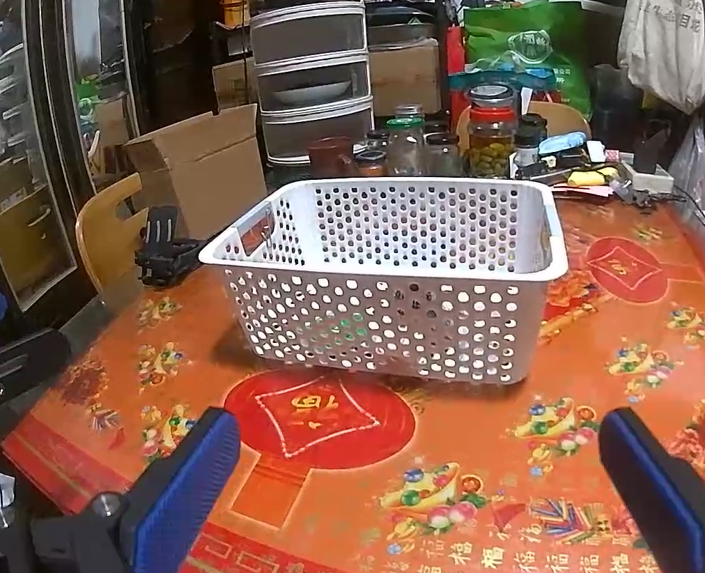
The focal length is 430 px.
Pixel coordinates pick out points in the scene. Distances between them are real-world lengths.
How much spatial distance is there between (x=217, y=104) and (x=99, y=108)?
0.748 m

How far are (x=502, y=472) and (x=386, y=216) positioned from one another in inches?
12.46

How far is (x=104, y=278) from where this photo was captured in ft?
2.291

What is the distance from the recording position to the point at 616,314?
39.9 cm

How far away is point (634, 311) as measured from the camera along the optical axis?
39.8 centimetres

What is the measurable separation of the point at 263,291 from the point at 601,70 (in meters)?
1.233

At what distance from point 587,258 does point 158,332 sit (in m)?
0.560

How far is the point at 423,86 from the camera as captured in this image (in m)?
1.101

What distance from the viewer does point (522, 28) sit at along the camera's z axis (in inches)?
39.26

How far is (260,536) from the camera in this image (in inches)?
10.32

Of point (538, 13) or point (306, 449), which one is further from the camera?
point (538, 13)

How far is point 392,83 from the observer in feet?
3.628

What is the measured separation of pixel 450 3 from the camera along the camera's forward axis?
1.051m

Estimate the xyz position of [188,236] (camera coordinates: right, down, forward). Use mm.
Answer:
(-274, -81, 671)

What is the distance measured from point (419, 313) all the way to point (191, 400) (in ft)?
0.790

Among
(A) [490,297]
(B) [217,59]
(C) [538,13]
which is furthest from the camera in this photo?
(B) [217,59]

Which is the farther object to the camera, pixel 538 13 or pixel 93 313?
pixel 538 13

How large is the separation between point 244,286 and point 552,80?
1093mm

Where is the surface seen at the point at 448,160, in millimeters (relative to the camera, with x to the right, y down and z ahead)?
(165, -223, 720)

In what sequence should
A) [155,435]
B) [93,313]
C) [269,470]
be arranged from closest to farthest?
[269,470] < [155,435] < [93,313]

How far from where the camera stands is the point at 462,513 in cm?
25.5

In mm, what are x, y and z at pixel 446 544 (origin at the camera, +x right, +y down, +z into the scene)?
(55, 169, 238)
